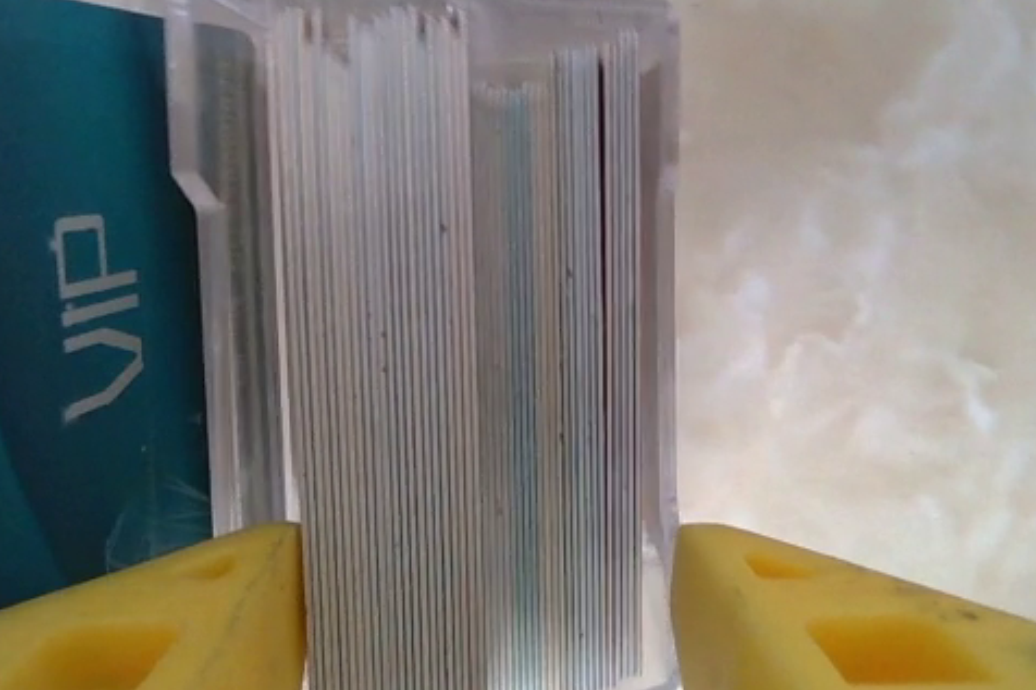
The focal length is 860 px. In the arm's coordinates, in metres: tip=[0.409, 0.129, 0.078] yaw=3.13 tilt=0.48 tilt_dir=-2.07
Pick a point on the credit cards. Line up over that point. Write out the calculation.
Credit cards: at (403, 364)
Where the gripper would land: (484, 547)
Offset right in the picture ≈ -0.009 m
Offset up in the picture ≈ 0.022 m
Picture right, in the arm's axes = (cos(yaw), sin(yaw)) = (cos(3.13), sin(3.13)) = (-1.000, 0.012)
Picture up, in the arm's axes = (-sin(yaw), cos(yaw)) = (-0.012, -1.000)
Move = offset right × picture right + offset up × picture up = -0.009 × (-1.000, 0.012) + 0.022 × (-0.012, -1.000) = (0.009, -0.022) m
Goal = tip + move = (0.409, 0.129) + (0.009, -0.022) = (0.418, 0.107) m
Length of the move = √(0.009² + (-0.022)²) = 0.024 m
Lined up already (within 0.02 m)? 0.024 ≥ 0.02, so no
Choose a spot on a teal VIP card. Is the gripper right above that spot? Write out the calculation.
Teal VIP card: at (11, 321)
Where the gripper would land: (484, 547)
Offset right in the picture ≈ -0.048 m
Offset up in the picture ≈ 0.028 m
Picture right, in the arm's axes = (cos(yaw), sin(yaw)) = (cos(3.13), sin(3.13)) = (-1.000, 0.012)
Picture up, in the arm's axes = (-sin(yaw), cos(yaw)) = (-0.012, -1.000)
Move = offset right × picture right + offset up × picture up = -0.048 × (-1.000, 0.012) + 0.028 × (-0.012, -1.000) = (0.048, -0.029) m
Goal = tip + move = (0.409, 0.129) + (0.048, -0.029) = (0.457, 0.100) m
Length of the move = √(0.048² + (-0.029)²) = 0.056 m
Lined up (within 0.02 m)? 0.056 ≥ 0.02, so no
